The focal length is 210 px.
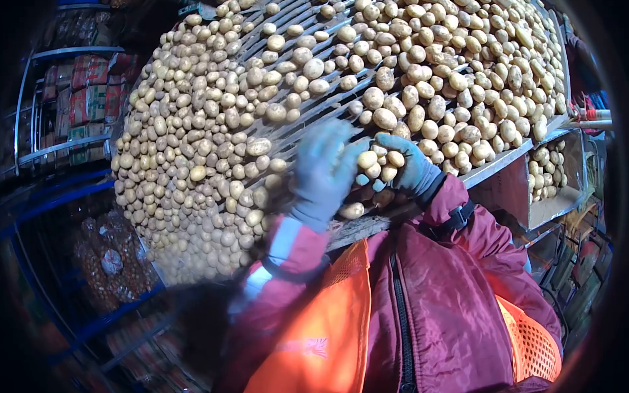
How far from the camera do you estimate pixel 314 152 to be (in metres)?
0.297

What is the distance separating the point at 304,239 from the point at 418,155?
23.5 cm

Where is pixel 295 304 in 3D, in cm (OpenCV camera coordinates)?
(-2.9, 17.9, 30.6)

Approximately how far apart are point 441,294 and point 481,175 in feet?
1.194

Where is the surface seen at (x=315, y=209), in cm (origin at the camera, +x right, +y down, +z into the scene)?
(0.2, 1.9, 31.4)

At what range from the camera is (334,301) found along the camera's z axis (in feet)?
0.749

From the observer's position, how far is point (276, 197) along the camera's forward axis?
55.5cm

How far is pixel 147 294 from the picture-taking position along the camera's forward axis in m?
1.361

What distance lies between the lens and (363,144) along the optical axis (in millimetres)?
333

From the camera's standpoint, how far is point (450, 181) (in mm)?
301

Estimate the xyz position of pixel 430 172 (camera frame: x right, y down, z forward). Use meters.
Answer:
(0.208, -0.041, 0.327)

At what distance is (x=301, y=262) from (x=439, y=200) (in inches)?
9.96

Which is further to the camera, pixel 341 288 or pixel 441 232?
pixel 441 232

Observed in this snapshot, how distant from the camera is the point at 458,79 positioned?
316 mm

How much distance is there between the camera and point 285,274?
0.325 m

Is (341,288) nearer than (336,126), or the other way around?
(341,288)

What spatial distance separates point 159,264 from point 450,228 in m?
1.152

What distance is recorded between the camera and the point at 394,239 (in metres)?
0.382

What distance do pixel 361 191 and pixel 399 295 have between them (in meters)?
0.338

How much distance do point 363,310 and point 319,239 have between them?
0.488 ft

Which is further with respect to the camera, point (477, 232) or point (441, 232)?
point (441, 232)
